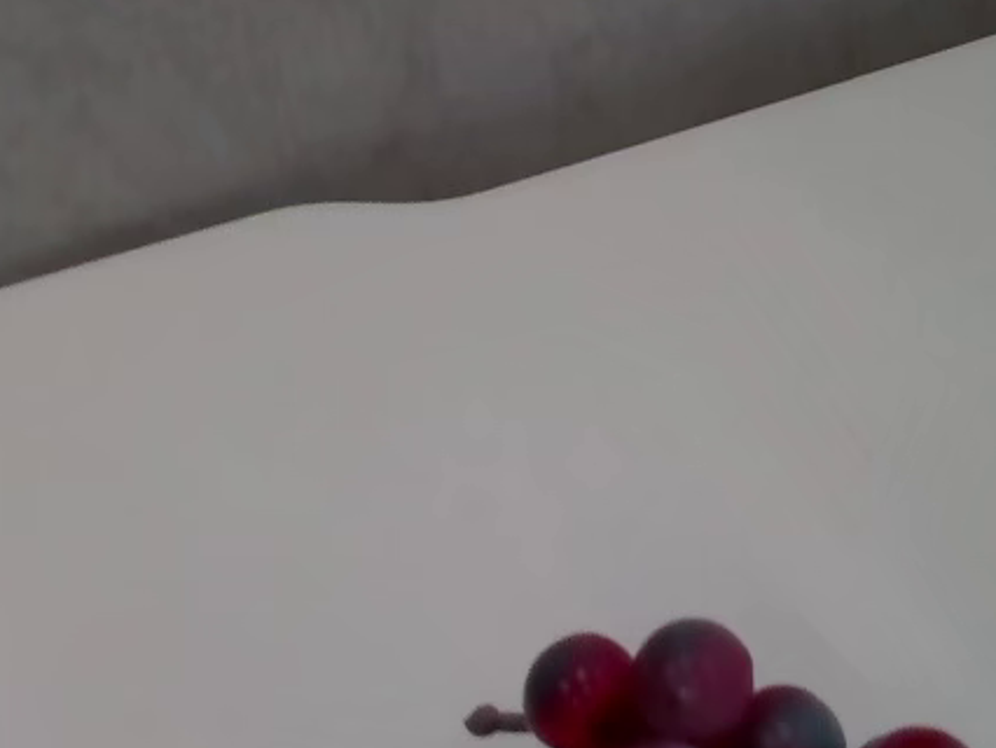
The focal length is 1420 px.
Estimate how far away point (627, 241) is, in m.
0.408
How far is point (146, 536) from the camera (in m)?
0.334
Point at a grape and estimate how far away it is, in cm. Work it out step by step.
Pixel: (693, 669)
Endpoints: (694, 620), (694, 739)
Size in pixels = 739 - 620 = 119 px
Real size ≈ 1.8 cm
Depth = focal length × real size / size in pixels = 1420 × 1.8 / 119 = 21.5 cm
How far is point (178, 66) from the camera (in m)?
0.393
